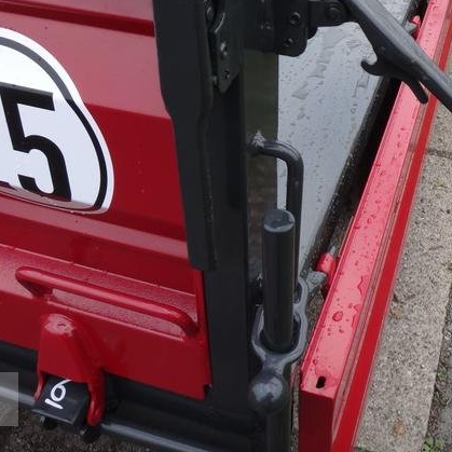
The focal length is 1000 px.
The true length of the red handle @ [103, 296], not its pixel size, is 16.0 cm.
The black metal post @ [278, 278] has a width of 2.5 cm.
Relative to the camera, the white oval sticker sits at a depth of 83.1 cm.
